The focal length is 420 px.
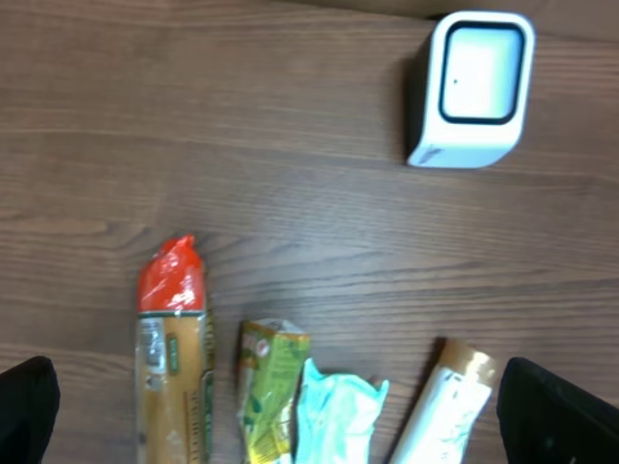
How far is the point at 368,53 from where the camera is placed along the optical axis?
1.474ft

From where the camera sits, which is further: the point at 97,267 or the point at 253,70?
the point at 253,70

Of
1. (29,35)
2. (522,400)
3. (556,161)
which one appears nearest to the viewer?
(522,400)

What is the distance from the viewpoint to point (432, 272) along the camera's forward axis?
427mm

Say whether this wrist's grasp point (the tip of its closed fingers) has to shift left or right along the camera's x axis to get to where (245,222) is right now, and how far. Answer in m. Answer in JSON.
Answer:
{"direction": "left", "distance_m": 0.054}

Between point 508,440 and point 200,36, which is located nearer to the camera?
point 508,440

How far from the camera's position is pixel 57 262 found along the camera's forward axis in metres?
0.377

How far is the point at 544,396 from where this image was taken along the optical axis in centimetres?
7.9

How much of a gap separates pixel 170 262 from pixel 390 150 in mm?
246

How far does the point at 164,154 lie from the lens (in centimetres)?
40.5

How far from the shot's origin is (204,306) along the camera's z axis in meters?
0.350

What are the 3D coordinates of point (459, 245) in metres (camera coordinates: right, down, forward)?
(0.149, 0.014, 0.435)

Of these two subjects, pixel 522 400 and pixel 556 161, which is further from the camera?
pixel 556 161

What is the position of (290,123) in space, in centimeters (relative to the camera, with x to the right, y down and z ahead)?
(-2.0, -11.1, 42.8)

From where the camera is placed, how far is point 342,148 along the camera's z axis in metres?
0.431

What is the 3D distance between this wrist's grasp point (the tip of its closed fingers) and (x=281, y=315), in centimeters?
31.0

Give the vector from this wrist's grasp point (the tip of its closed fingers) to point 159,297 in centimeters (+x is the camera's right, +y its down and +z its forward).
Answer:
(-11.3, 1.9, 23.7)

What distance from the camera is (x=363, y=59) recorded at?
1.468 feet

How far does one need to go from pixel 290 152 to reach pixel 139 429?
28.7 cm

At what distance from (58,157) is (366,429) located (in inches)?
15.26

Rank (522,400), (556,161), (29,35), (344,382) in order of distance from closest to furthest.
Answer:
(522,400)
(344,382)
(29,35)
(556,161)

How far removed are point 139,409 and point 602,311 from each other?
455 millimetres

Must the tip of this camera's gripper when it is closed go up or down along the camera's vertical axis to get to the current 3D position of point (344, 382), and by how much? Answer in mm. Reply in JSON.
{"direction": "down", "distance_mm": 98}

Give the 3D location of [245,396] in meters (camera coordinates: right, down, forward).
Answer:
(-0.053, 0.134, 0.337)

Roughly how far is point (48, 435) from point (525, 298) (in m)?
0.444

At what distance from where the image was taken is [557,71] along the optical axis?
1.564 feet
